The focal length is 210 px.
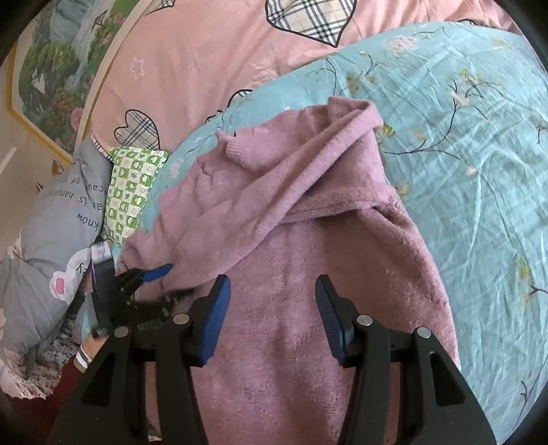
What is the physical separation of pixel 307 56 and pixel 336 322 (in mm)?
435

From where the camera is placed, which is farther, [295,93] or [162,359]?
[295,93]

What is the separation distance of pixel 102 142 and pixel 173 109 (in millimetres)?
344

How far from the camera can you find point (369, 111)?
0.556 ft

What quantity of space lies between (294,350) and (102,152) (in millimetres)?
796

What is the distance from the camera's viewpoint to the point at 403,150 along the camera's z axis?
16.5cm

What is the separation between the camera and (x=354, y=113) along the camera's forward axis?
176 mm

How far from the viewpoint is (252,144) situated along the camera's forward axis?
275mm

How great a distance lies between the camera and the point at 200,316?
3.19 inches

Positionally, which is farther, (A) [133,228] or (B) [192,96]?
(A) [133,228]

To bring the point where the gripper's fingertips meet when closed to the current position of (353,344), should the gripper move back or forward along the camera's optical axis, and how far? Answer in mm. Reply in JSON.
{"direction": "back", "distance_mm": 62}

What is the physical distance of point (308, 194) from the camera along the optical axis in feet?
0.629

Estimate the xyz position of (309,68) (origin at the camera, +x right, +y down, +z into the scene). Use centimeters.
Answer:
(6.7, -28.0, 29.6)

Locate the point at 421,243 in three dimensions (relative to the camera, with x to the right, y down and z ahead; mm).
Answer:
(94, 12, 109)

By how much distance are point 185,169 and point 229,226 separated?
0.269m

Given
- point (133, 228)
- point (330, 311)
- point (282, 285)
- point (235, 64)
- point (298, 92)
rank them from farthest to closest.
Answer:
1. point (133, 228)
2. point (235, 64)
3. point (298, 92)
4. point (282, 285)
5. point (330, 311)

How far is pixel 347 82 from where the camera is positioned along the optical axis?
23.9 cm

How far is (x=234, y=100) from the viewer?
409mm

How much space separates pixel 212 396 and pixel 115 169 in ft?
2.241

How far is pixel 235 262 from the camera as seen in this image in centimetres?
22.6

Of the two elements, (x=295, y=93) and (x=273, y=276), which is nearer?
(x=273, y=276)

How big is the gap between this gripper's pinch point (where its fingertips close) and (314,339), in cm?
5.8

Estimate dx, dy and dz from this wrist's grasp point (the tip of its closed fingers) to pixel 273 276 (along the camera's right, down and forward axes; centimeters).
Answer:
(0.0, 1.1, 6.4)

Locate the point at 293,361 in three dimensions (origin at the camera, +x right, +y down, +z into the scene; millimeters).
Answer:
(16, 105, 136)

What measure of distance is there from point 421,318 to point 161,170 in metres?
0.638

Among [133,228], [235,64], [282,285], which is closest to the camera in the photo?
[282,285]

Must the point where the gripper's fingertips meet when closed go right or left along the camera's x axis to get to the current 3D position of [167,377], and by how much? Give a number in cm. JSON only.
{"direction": "left", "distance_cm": 3.3}
